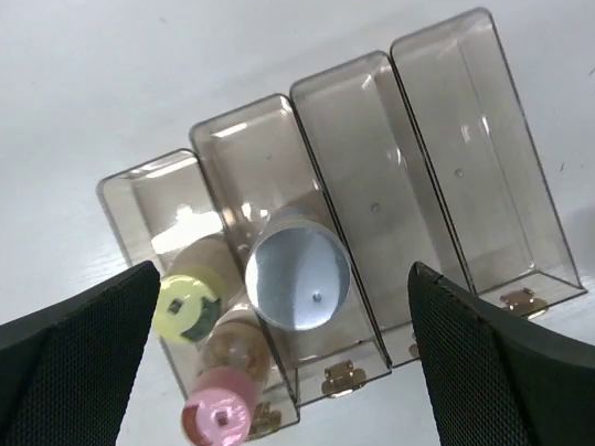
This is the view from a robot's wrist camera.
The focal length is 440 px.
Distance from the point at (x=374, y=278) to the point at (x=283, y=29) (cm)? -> 23 cm
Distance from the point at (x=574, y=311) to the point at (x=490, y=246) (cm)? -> 10 cm
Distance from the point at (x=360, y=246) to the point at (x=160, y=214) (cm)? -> 18 cm
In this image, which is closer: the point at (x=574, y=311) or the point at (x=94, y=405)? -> the point at (x=94, y=405)
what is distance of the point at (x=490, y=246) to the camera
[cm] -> 39 cm
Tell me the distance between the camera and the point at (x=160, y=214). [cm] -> 38 cm
